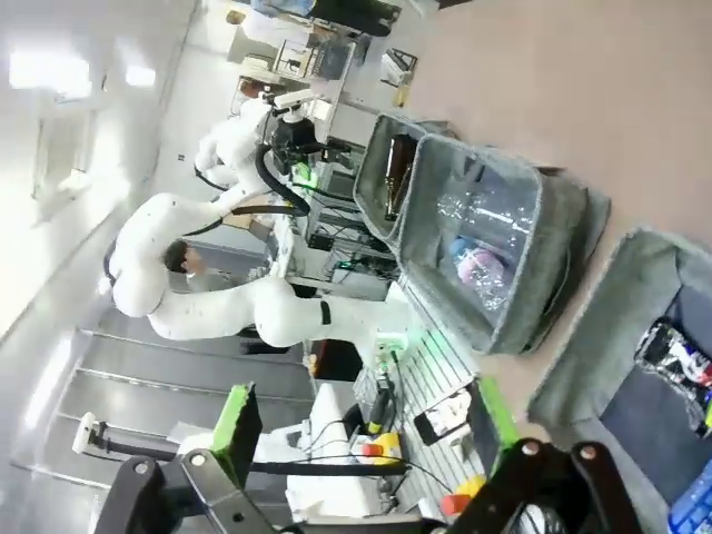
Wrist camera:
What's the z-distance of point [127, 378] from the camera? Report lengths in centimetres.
332.4 cm
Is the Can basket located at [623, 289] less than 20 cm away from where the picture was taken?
no
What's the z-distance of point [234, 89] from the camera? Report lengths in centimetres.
471.9 cm
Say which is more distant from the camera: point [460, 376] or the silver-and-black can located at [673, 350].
point [460, 376]
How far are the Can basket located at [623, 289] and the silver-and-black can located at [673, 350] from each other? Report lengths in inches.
3.1 in
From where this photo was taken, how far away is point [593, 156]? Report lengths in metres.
0.405 m
